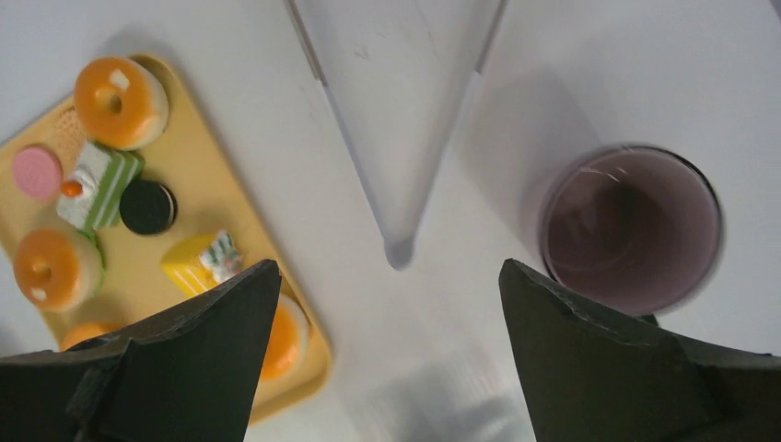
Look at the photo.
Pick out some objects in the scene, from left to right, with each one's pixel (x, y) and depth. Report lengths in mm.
pink toy macaron: [36, 171]; 333 mm
toy donut: [56, 270]; 308 mm
green toy cake slice: [88, 200]; 302 mm
toy donut: [118, 102]; 296 mm
black toy cookie: [147, 207]; 316 mm
yellow tray: [186, 157]; 317 mm
yellow toy cake: [197, 264]; 278 mm
toy donut: [286, 348]; 286 mm
metal tongs: [399, 254]; 301 mm
brown cup: [636, 230]; 267 mm

